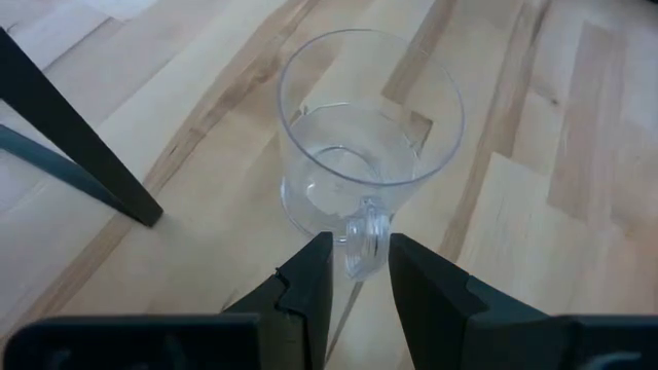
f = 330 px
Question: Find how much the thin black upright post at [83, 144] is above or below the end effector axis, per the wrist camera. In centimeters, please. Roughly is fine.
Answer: 3 cm up

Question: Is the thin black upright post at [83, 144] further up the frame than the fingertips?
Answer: yes

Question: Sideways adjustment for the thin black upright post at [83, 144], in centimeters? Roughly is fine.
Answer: 9 cm left

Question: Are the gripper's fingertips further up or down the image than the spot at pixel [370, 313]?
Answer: up

